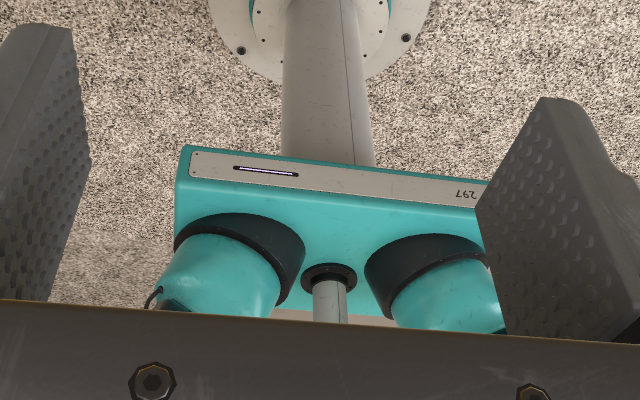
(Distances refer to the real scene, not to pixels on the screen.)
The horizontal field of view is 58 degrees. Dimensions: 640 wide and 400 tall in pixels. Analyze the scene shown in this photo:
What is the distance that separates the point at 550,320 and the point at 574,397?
45 mm

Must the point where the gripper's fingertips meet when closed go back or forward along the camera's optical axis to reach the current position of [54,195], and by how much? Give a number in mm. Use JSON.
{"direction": "back", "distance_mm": 24}

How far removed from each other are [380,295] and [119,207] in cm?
141.6

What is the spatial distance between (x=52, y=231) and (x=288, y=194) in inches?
25.99

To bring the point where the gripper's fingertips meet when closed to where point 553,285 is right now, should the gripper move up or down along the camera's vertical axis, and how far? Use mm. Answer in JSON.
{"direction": "down", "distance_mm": 32}

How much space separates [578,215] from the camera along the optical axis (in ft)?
0.35

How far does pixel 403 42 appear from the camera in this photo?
1.50 m

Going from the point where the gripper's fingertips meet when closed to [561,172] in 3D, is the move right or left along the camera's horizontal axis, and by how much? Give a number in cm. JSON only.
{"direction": "right", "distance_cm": 5.0}

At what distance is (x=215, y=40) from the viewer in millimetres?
1533

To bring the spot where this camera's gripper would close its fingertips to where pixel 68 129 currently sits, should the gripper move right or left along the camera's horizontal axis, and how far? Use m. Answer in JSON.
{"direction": "left", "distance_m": 0.046}

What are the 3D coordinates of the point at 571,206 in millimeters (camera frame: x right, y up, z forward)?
(47, -1, 108)

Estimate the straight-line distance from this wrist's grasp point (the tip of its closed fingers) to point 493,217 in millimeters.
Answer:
49

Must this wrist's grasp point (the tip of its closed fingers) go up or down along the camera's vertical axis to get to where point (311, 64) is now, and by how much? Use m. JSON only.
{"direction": "up", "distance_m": 0.241}

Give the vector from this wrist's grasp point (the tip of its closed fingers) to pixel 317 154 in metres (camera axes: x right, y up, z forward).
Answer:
(-0.001, 0.058, 0.806)

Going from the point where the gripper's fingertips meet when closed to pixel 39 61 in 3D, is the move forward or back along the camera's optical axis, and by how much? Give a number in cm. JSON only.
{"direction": "back", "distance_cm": 3.0}

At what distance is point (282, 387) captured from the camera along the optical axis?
0.06 metres

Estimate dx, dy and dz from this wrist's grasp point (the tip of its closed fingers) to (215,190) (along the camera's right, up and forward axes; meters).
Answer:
(-0.132, -0.003, 0.623)

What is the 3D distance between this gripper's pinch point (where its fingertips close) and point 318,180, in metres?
0.66

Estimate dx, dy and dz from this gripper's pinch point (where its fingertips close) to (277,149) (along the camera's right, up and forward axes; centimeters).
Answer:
(-13.1, 14.4, 170.6)

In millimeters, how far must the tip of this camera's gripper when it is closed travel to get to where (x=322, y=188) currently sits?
653
